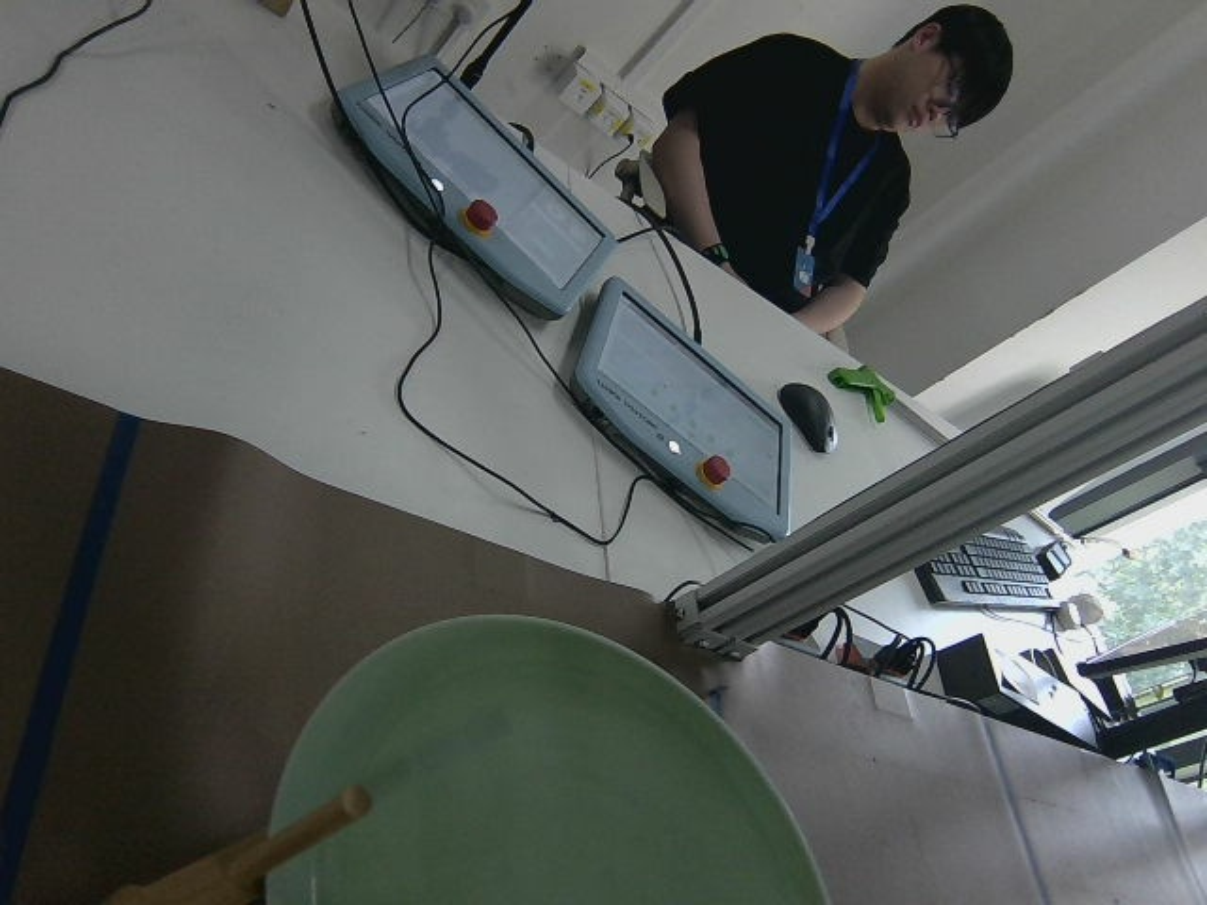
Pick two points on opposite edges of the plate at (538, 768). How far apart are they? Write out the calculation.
Actual size ≈ 14.9 cm
Edge pixels: (289, 760), (753, 760)
Size in pixels = 753 − 289 = 464 px
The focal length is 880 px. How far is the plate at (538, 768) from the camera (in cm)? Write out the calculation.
Depth = focal length × actual size / size in pixels = 880 × 14.9 / 464 = 28.3 cm
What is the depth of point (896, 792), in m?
0.703
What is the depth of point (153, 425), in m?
0.435
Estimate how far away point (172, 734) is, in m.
0.370
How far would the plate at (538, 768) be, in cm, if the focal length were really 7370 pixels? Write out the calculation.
Depth = focal length × actual size / size in pixels = 7370 × 14.9 / 464 = 236.7 cm
